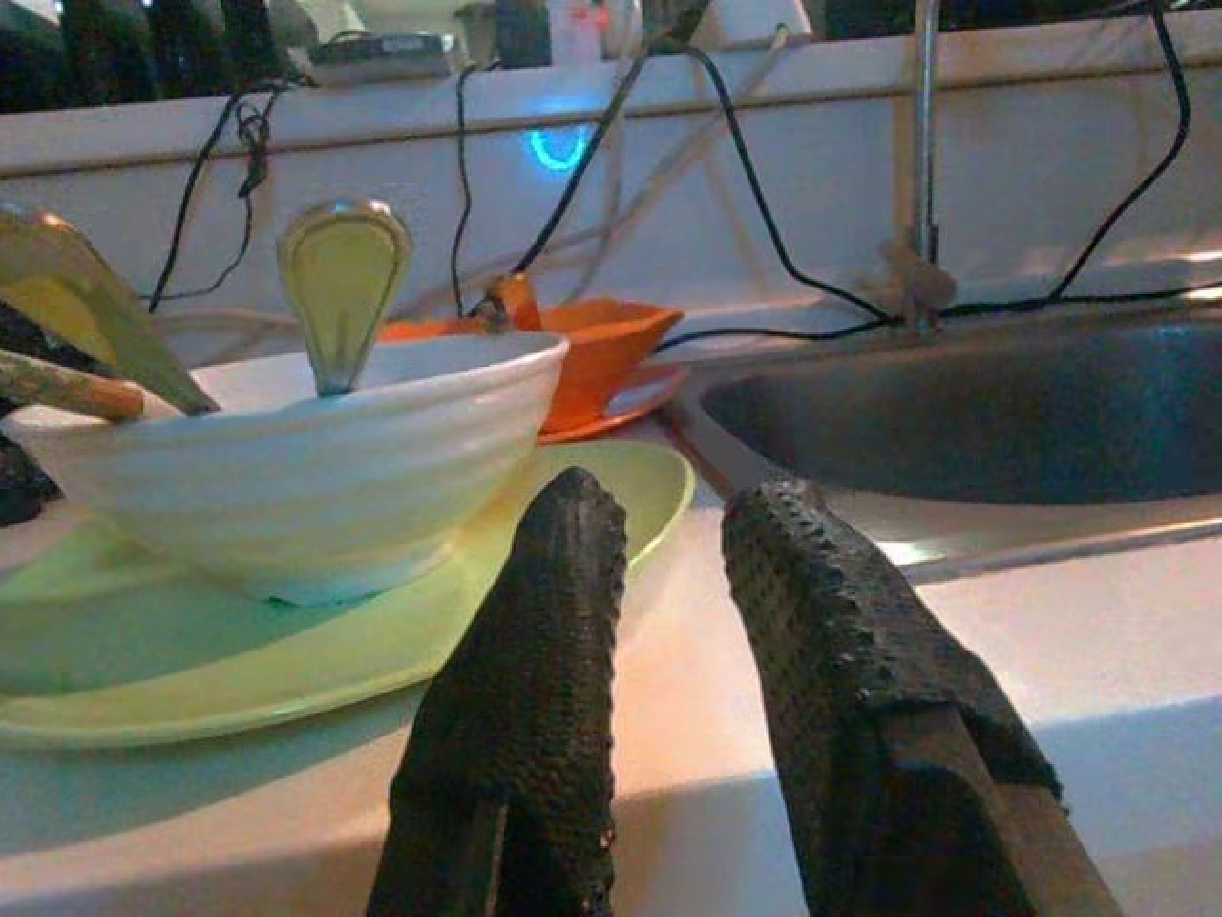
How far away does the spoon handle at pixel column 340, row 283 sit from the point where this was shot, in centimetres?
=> ~18.1 centimetres
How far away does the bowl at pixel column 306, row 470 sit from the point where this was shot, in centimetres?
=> ~18.3 centimetres
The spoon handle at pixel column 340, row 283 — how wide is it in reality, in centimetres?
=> ~2.8 centimetres
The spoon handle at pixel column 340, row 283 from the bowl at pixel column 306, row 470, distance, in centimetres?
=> ~4.5 centimetres
